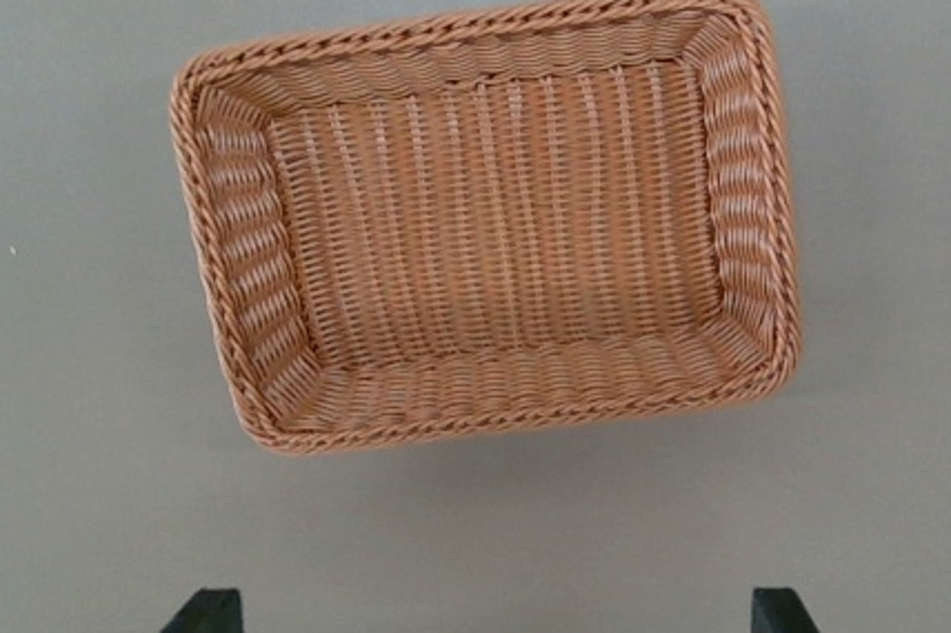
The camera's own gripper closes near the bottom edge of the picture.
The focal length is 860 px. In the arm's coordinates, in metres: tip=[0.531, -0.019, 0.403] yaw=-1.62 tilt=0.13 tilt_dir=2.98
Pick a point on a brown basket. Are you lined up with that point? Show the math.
Brown basket: at (216, 183)
Where the gripper would land: (546, 246)
Offset right in the image ≈ -0.194 m
Offset up in the image ≈ 0.049 m
Image right, in the arm's axes = (cos(yaw), sin(yaw)) = (cos(-1.62), sin(-1.62)) = (-0.049, -0.999)
Image up, in the arm's axes = (-sin(yaw), cos(yaw)) = (0.999, -0.049)
Move = offset right × image right + offset up × image up = -0.194 × (-0.049, -0.999) + 0.049 × (0.999, -0.049) = (0.058, 0.191) m
Target = tip + move = (0.531, -0.019) + (0.058, 0.191) = (0.589, 0.172) m
Length of the move = √(0.058² + 0.191²) = 0.200 m
Lined up (within 0.02 m)? 0.200 ≥ 0.02, so no
